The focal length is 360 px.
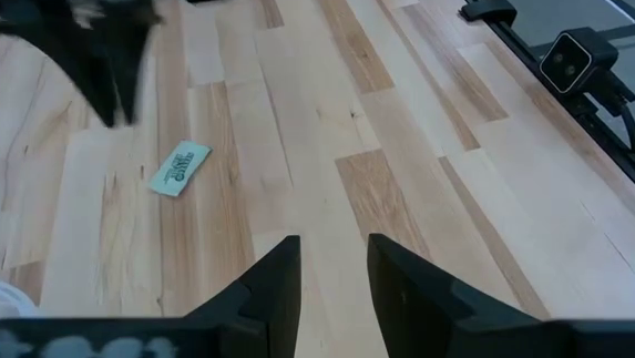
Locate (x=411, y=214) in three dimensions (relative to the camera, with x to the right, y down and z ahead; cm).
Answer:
(7.7, 2.9, 29.7)

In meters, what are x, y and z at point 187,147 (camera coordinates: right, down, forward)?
(-0.129, -0.031, 0.351)

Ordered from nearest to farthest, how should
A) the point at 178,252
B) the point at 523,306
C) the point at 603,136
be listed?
the point at 523,306 → the point at 178,252 → the point at 603,136

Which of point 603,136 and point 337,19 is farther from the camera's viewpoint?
point 337,19

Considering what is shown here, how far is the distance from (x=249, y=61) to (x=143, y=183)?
0.629 ft

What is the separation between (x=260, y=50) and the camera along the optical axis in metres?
0.439

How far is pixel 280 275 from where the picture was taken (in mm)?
76

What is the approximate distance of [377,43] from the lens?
43.3cm

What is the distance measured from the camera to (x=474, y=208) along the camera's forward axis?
29.6 cm

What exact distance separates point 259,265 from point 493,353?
1.99 inches

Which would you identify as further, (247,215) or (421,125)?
(421,125)

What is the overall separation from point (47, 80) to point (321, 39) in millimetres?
347

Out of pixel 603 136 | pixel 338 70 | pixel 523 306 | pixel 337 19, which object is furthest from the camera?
pixel 337 19

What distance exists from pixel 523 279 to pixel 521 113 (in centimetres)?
17.1

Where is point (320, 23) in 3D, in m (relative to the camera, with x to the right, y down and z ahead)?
(0.004, -0.199, 0.465)

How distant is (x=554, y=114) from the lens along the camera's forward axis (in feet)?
1.147

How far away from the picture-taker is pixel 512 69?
0.392 meters

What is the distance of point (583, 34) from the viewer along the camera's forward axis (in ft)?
1.143

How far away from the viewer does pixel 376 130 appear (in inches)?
13.81

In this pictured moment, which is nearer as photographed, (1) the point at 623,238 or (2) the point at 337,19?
(1) the point at 623,238

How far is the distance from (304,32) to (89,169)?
0.293 metres

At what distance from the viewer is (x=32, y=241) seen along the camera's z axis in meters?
0.302

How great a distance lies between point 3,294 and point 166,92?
0.266 metres
